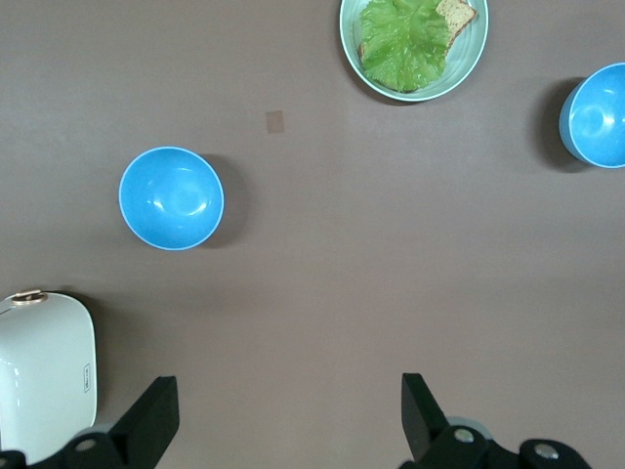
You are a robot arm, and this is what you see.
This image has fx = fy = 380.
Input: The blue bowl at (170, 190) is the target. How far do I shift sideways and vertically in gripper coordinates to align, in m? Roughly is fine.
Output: left: 0.19 meters; up: 0.10 meters
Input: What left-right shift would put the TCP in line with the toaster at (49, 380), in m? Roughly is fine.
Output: left: 0.32 meters
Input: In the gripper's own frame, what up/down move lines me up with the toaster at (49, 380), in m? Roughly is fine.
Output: down: 0.14 meters
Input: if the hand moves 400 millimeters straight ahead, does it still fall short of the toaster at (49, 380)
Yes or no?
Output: no
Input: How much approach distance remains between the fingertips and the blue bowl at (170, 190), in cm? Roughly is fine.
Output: about 37 centimeters
